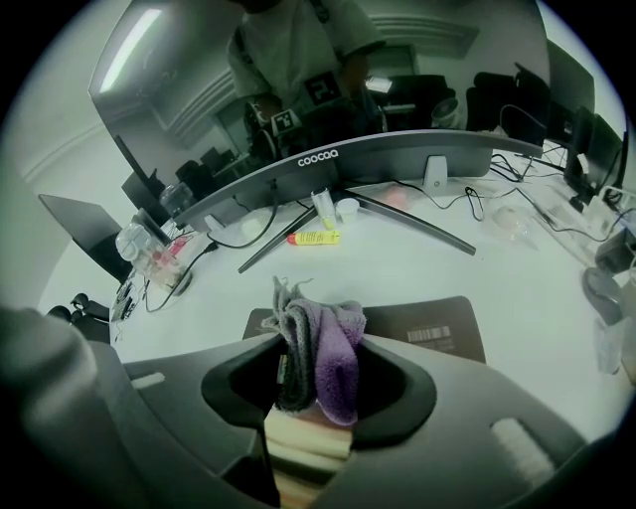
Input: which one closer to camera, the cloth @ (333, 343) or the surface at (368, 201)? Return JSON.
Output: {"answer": "cloth @ (333, 343)"}
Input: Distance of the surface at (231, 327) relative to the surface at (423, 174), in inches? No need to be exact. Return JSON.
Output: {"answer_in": 16}
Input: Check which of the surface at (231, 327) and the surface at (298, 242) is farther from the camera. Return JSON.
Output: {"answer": "surface at (298, 242)"}
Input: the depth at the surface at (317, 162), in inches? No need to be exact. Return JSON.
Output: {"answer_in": 6}
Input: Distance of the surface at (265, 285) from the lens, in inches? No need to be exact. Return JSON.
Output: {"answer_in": 8}
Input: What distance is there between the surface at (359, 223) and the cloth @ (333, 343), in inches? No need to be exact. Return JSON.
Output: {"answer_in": 8}
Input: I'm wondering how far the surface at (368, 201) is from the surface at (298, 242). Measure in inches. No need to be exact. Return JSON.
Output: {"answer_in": 5}
